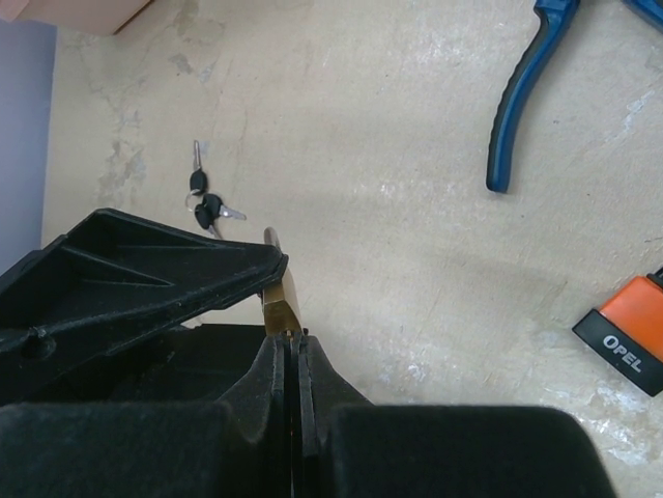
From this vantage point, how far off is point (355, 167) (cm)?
About 33.6 cm from the camera.

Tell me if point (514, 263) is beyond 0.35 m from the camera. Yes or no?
no

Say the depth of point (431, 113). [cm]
The camera is 30.4 cm from point (431, 113).

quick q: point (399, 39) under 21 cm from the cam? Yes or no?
no

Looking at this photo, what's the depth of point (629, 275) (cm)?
Roughly 24.7 cm from the viewpoint.

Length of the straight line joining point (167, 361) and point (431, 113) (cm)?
Just about 22.6 cm.

